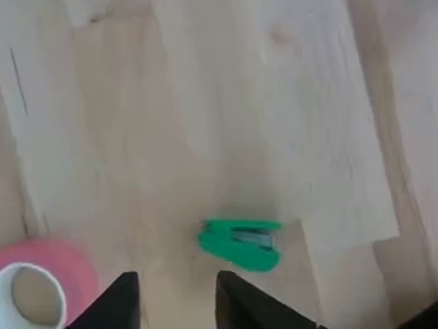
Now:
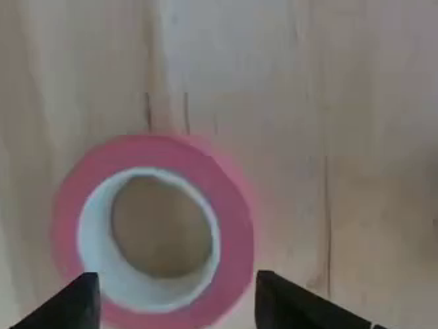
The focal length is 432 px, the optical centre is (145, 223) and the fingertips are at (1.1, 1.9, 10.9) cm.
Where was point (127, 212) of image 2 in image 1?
[18, 287]
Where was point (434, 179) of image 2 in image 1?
[183, 244]
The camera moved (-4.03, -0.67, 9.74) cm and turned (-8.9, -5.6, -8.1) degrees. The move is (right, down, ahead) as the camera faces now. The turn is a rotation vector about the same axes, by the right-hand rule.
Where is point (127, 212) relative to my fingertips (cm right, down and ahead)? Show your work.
Same point in image 1: (18, 287)
Lens distortion: small
With the camera's turn undone = (18, 287) rotated by (8.9, 5.6, 8.1) degrees = (61, 204)
Disparity in x = 61 - 127 = -66 px
Pixels from centre = 61 - 145 = -84 px
Depth = (focal length × move right - pixels from centre × move ahead) / disparity = (432 × (-4.03) - (-84) × 9.74) / (-66) = (-1740.96 - (-818.16)) / (-66) = -922.8 / (-66) = 14.0 cm
Right of the camera = (x - centre x) × depth / focal length = (127 - 145) × 14.0 / 432 = -0.6 cm
Down from the camera = (y - centre y) × depth / focal length = (212 - 223) × 14.0 / 432 = -0.4 cm
Offset = (right, down, depth) - fingertips = (-0.6, -0.4, 14.0) - (1.1, 1.9, 10.9) = (-1.7, -2.3, 3.1) cm
Would closing now pinch that exact spot? no
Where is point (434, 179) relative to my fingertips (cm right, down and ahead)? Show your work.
Same point in image 1: (183, 244)
Lens distortion: small
With the camera's turn undone = (183, 244) rotated by (8.9, 5.6, 8.1) degrees = (228, 185)
Disparity in x = 228 - 434 = -206 px
Pixels from centre = 228 - 145 = 83 px
Depth = (focal length × move right - pixels from centre × move ahead) / disparity = (432 × (-4.03) - 83 × 9.74) / (-206) = (-1740.96 - 808.42) / (-206) = -2549.38 / (-206) = 12.4 cm
Right of the camera = (x - centre x) × depth / focal length = (434 - 145) × 12.4 / 432 = 8.3 cm
Down from the camera = (y - centre y) × depth / focal length = (179 - 223) × 12.4 / 432 = -1.3 cm
Offset = (right, down, depth) - fingertips = (8.3, -1.3, 12.4) - (1.1, 1.9, 10.9) = (7.2, -3.2, 1.5) cm
Would closing now pinch that exact spot? no
